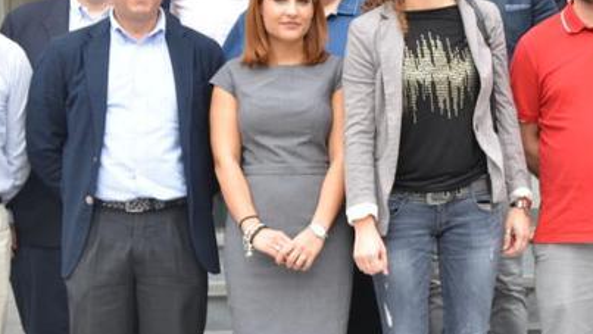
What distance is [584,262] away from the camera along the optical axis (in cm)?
485

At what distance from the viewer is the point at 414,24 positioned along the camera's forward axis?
496 centimetres

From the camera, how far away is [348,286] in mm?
5097

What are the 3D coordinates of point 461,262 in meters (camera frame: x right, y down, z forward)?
(0.50, 0.29, 4.91)

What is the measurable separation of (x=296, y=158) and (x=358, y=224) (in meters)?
0.36

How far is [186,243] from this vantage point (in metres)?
5.13

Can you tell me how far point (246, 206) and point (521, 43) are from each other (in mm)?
993

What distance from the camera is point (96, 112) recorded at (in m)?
5.12

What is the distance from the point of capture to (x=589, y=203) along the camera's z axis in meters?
4.81

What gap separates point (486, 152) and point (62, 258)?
141cm

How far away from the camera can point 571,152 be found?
15.9ft

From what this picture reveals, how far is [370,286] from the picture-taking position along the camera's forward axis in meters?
5.35

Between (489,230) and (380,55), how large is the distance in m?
0.62

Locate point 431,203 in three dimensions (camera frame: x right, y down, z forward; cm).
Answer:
(41, 11, 489)

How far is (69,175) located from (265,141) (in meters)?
0.62

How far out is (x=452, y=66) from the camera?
4.91m

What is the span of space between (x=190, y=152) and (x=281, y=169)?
0.99ft

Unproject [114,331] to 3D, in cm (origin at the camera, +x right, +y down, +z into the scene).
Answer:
(-57, 52, 512)
